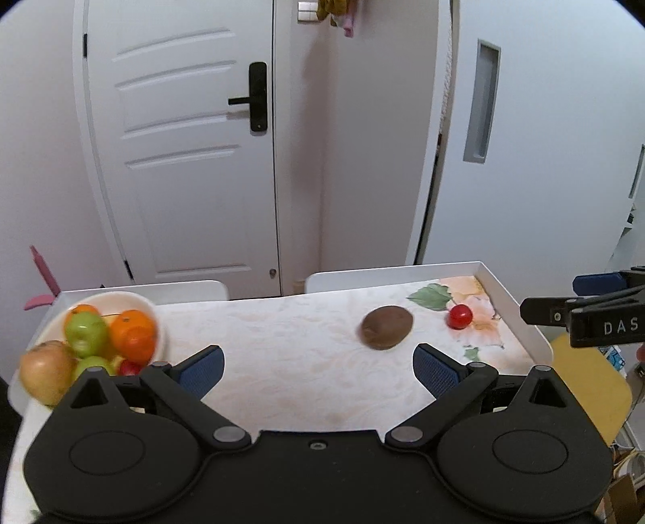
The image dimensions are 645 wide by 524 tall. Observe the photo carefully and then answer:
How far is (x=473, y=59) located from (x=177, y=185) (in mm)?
1145

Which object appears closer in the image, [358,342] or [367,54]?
[358,342]

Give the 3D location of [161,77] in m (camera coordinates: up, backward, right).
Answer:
(0.762, -0.828, -0.592)

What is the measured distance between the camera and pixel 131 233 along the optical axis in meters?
1.183

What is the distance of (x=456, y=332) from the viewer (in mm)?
360

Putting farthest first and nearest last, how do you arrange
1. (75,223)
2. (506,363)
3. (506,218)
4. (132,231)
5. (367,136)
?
(132,231) > (75,223) > (367,136) > (506,218) > (506,363)

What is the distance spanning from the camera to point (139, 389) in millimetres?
82

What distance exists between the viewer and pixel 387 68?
17.59 inches

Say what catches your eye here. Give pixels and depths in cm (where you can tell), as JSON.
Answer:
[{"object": "counter", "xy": [282, 363], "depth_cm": 32.1}, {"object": "white door", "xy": [182, 161], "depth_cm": 105.3}, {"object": "white bowl", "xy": [155, 319], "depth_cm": 31.8}, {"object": "small red tomato", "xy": [459, 317], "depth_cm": 35.6}, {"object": "pale brown pear", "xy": [47, 373]}, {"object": "brown kiwi", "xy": [386, 327], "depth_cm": 32.6}]

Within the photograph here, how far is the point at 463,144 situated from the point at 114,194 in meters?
1.309

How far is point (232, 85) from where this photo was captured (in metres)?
0.914

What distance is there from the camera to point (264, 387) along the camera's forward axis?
0.294 m

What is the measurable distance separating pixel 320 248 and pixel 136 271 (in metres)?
0.934

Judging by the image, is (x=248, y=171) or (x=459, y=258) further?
(x=248, y=171)

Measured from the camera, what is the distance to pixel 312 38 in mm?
842

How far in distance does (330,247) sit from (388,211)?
623 millimetres

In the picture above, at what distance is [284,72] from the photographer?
91.0 centimetres

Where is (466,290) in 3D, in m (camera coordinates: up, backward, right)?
(-0.016, -0.421, 0.225)
